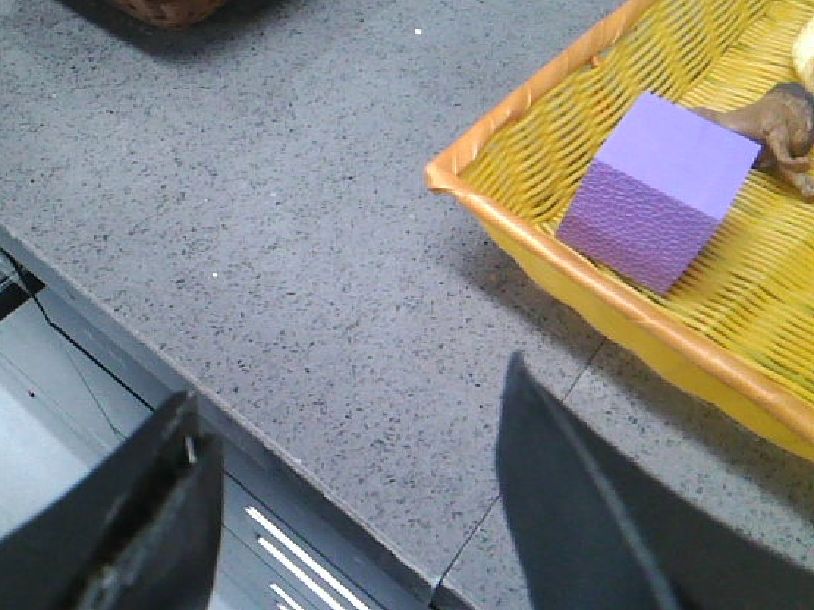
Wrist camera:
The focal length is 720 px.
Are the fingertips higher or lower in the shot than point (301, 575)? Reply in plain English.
The fingertips are higher in the shot.
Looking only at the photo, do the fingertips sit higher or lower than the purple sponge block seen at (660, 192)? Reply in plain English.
In the photo, the fingertips appear lower than the purple sponge block seen at (660, 192).
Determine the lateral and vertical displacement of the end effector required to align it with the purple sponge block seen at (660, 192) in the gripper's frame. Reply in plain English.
It's 13.5 centimeters to the right and 2.0 centimeters down.
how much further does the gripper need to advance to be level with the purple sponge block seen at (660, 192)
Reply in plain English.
Close to 20.7 centimeters.
